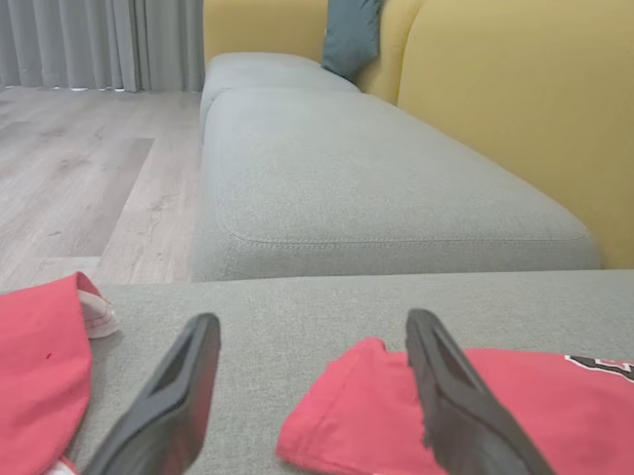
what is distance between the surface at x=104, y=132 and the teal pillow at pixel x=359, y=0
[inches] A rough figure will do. 53 inches.
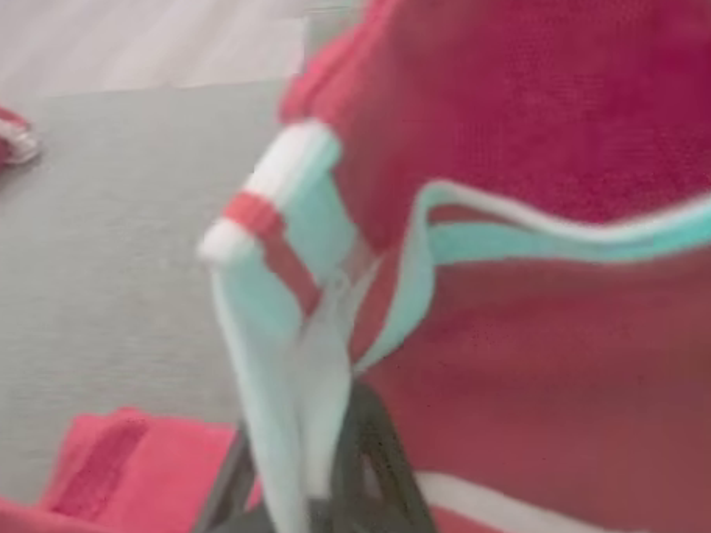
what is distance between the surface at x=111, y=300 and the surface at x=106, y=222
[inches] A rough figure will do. 3 inches.
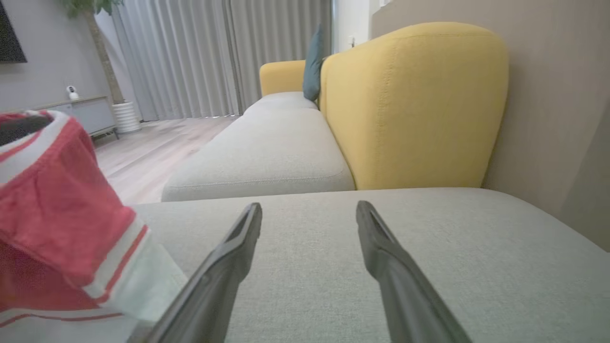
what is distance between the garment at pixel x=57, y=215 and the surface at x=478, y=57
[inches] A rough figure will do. 26 inches.
